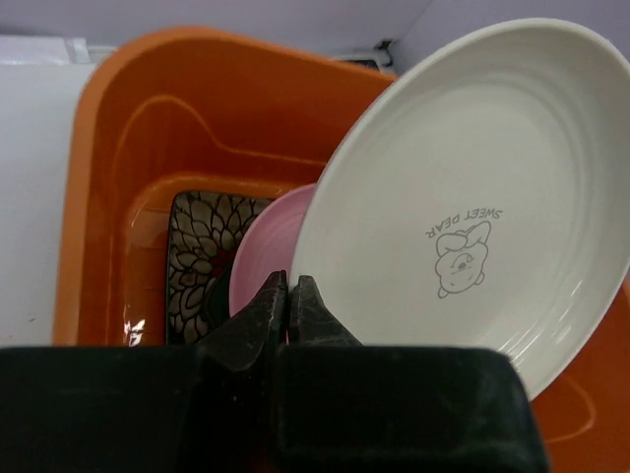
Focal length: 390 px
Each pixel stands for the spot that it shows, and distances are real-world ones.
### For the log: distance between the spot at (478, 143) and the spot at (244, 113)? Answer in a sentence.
The distance is about 17.0 cm.

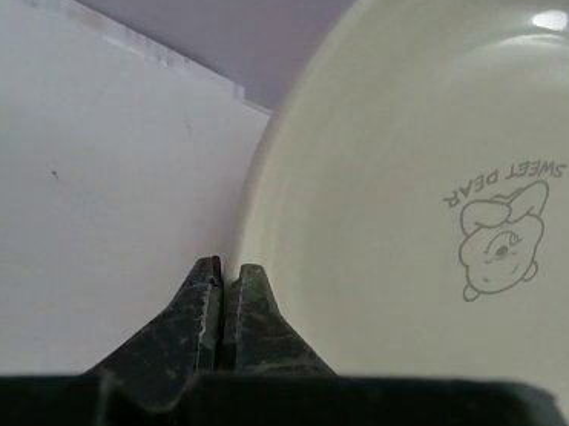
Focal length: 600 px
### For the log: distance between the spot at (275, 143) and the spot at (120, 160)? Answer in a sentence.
The distance is about 43.6 cm.

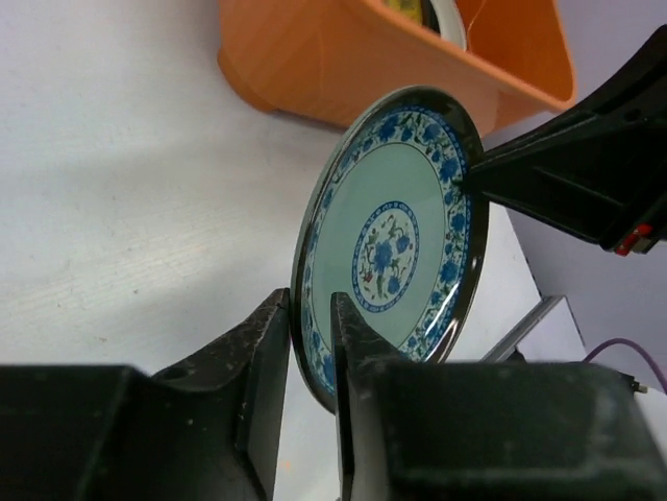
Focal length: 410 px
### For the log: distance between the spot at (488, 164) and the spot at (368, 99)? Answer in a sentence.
The distance is about 18.4 cm.

